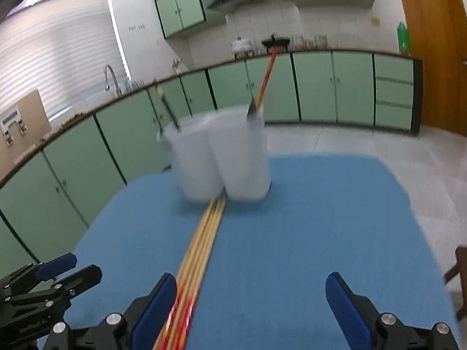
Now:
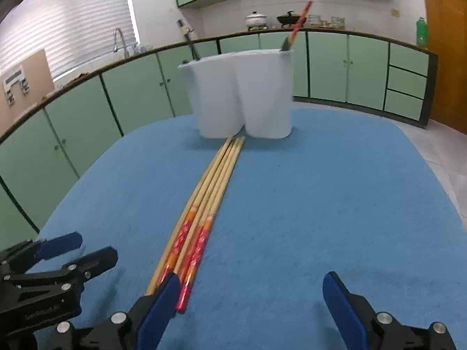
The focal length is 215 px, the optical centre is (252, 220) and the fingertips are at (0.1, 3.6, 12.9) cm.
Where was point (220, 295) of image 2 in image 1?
out of view
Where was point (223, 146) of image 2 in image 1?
[206, 213]
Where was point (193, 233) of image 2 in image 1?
[182, 307]
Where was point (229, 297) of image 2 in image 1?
out of view
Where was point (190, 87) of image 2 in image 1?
[170, 155]
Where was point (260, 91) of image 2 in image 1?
[234, 158]
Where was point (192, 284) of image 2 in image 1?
[185, 348]
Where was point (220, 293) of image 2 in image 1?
out of view
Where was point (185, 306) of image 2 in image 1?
out of view
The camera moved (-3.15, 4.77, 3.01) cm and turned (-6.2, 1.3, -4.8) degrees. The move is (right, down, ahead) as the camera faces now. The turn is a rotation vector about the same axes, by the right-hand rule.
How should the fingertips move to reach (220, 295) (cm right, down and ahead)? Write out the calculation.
Match in image 1: out of view, so can't triangulate
Estimated depth ≈ 14.1 cm
Right of the camera ≈ -2.2 cm
Down from the camera ≈ 5.2 cm
Offset = (right, down, depth) - fingertips = (-2.2, 5.2, 14.1) - (0.1, 3.6, 12.9) = (-2.3, 1.6, 1.2) cm
Between the fingers? maybe
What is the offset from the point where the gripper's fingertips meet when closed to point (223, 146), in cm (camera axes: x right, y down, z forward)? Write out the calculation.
Match in image 1: (206, 213)
Lens distortion: too large to triangulate
Estimated depth ≈ 26.2 cm
Right of the camera ≈ -3.7 cm
Down from the camera ≈ -9.5 cm
Offset = (right, down, depth) - fingertips = (-3.7, -9.5, 26.2) - (0.1, 3.6, 12.9) = (-3.8, -13.1, 13.3) cm
Between the fingers? no
